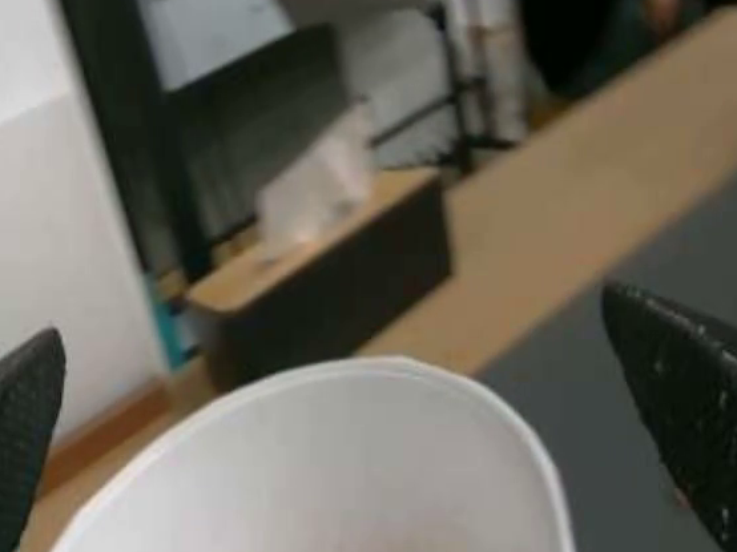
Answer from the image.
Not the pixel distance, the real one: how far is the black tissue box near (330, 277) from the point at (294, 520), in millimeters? 200 mm
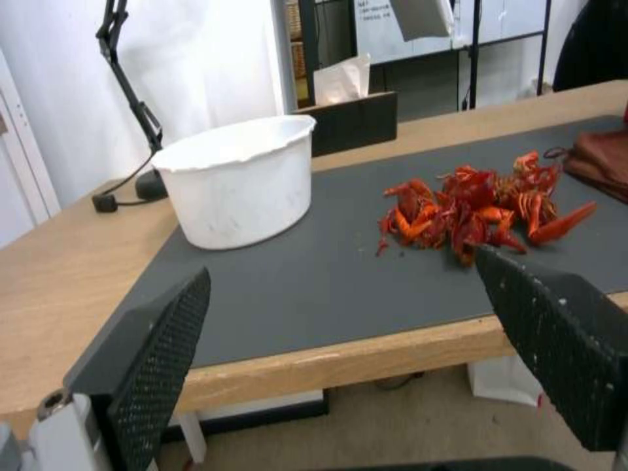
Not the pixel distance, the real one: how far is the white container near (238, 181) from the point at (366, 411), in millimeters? 909 mm
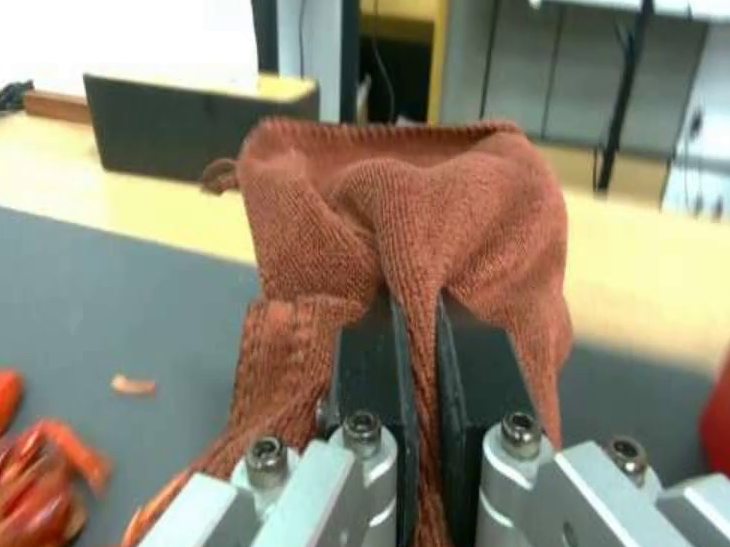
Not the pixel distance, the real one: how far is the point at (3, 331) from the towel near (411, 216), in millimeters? 334 mm
